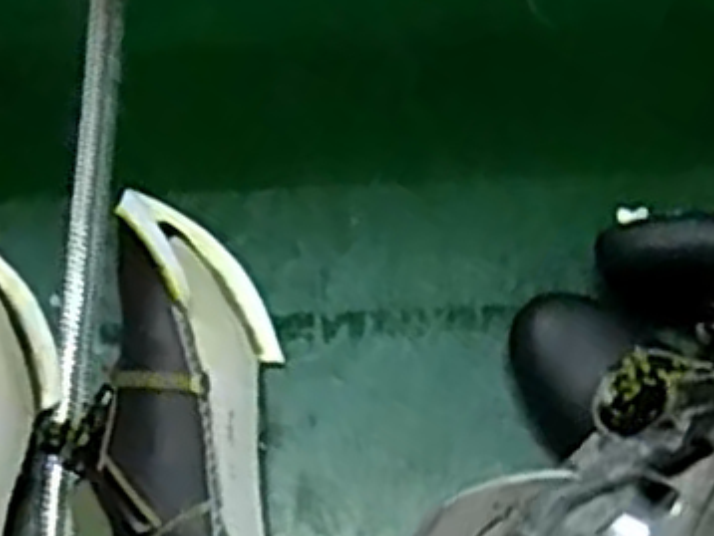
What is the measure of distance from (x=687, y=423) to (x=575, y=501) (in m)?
0.033

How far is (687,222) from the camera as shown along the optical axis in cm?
86.4

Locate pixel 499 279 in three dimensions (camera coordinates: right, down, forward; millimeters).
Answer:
(101, 9, 932)

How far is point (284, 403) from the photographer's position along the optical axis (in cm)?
91.0

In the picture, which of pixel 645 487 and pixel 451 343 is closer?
pixel 645 487

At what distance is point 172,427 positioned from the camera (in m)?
0.816

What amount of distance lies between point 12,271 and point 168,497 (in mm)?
237

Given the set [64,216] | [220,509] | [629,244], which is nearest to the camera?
[220,509]

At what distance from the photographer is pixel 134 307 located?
0.853 m

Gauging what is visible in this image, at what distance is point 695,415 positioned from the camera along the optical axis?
0.310m

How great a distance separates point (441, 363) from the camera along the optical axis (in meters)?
0.913

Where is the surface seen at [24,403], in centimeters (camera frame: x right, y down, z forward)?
(-22.4, 9.2, 89.4)

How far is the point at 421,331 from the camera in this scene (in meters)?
0.924

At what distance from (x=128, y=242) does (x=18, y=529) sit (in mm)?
203

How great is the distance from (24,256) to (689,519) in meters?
0.726

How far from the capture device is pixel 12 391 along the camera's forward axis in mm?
886

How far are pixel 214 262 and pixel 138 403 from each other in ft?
0.440

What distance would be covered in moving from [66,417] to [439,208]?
11.94 inches

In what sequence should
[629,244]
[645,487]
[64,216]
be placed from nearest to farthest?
[645,487] → [629,244] → [64,216]

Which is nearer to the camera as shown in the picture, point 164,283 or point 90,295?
point 164,283

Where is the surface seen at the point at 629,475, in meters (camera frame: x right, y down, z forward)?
(0.064, 0.049, 0.307)

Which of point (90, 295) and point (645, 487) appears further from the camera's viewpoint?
point (90, 295)

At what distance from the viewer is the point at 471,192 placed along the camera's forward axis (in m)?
0.965
